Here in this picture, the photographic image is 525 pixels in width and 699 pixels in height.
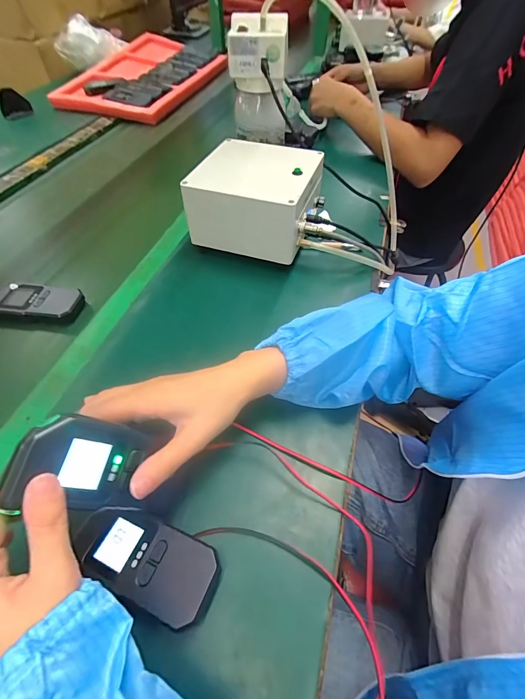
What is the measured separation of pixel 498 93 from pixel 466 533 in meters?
0.743

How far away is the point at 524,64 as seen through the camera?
1.957ft

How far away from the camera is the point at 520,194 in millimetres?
1480

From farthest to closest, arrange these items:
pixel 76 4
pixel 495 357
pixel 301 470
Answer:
1. pixel 76 4
2. pixel 301 470
3. pixel 495 357

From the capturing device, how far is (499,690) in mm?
207

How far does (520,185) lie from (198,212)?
5.674 feet

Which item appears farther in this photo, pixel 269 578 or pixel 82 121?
pixel 82 121

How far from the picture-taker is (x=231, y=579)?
0.267 meters

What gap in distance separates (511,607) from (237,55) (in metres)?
0.674

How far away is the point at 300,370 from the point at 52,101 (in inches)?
40.32

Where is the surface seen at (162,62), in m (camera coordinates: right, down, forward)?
(-0.299, -0.864, 1.014)

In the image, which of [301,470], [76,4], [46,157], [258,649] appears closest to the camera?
[258,649]

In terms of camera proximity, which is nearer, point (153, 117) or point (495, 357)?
point (495, 357)

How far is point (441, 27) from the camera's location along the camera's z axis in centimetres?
132.9

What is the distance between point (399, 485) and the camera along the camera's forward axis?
0.438 m

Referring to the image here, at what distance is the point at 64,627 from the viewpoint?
0.583ft

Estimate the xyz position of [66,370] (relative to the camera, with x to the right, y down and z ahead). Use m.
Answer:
(-0.224, 0.024, 0.386)

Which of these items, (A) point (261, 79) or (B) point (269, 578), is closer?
(B) point (269, 578)

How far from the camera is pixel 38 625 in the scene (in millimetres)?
176

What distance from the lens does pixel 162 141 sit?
34.57 inches

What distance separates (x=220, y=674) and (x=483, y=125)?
905 millimetres

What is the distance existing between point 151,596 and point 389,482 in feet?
1.035

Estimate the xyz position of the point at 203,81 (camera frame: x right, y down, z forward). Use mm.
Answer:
(-173, -783, 984)
